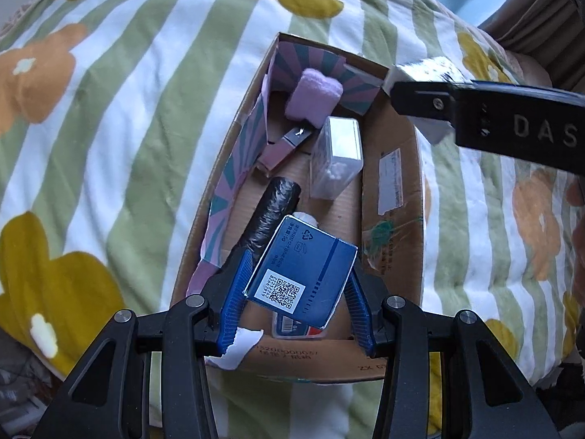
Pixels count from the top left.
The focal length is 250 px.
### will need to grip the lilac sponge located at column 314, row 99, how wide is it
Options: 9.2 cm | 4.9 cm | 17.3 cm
4.9 cm

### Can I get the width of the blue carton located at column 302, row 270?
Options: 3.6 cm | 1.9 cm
3.6 cm

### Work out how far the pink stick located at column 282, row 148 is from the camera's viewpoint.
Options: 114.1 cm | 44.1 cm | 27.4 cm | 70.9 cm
27.4 cm

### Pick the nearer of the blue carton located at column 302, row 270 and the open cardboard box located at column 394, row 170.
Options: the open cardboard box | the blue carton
the blue carton

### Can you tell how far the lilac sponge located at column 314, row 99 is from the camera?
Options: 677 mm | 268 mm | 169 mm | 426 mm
268 mm

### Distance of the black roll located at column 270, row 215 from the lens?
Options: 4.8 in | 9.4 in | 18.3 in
9.4 in

